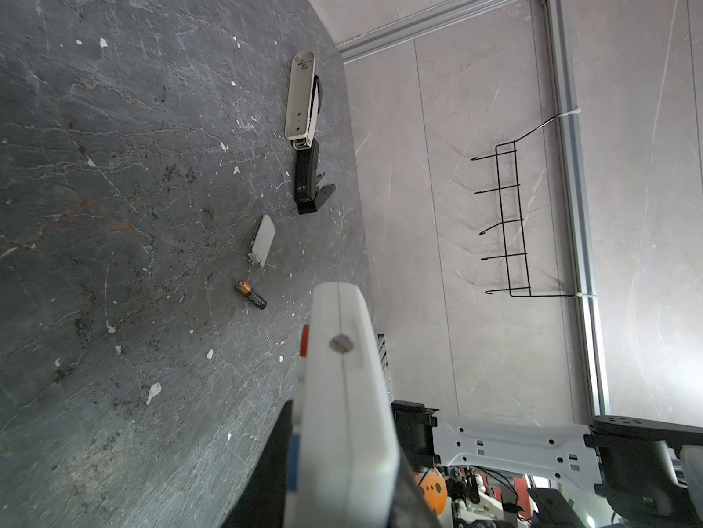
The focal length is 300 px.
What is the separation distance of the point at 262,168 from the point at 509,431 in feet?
1.504

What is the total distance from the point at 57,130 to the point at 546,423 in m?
0.975

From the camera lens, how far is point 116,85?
18.2 cm

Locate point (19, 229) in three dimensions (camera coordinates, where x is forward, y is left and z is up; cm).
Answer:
(13.4, 16.4, 1.6)

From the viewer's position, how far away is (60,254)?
149mm

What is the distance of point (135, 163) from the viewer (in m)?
0.192

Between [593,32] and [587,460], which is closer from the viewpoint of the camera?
[587,460]

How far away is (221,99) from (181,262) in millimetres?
163

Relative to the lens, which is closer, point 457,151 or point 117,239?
point 117,239

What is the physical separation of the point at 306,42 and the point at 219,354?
1.676 ft

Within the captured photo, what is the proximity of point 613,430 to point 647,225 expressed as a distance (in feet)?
1.657

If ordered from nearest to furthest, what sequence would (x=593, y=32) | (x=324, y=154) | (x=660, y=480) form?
(x=660, y=480) → (x=324, y=154) → (x=593, y=32)

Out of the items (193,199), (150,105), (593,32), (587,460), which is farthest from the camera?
(593,32)

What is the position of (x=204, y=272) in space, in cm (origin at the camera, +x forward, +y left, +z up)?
(24.3, 12.6, -0.6)

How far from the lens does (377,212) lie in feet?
2.682

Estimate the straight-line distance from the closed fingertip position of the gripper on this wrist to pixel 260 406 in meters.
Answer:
0.240

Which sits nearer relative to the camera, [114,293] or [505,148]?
[114,293]

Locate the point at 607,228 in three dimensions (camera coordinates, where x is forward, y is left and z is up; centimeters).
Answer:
(68.1, -55.6, 7.5)

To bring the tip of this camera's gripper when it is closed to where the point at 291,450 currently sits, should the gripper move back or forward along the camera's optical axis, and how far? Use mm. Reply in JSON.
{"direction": "back", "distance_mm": 46}

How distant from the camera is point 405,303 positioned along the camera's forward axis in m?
0.826

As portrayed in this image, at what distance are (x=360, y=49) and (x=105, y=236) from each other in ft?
2.581

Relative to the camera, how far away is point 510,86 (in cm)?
69.7

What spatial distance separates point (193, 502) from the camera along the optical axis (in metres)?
0.219

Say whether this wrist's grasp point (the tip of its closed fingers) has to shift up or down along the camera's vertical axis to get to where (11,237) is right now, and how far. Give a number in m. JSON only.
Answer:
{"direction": "up", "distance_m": 0.058}

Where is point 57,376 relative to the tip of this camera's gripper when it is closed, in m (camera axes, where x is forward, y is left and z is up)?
(0.050, 0.145, -0.008)

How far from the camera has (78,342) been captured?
15.5cm

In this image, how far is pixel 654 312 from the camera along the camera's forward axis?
679 mm
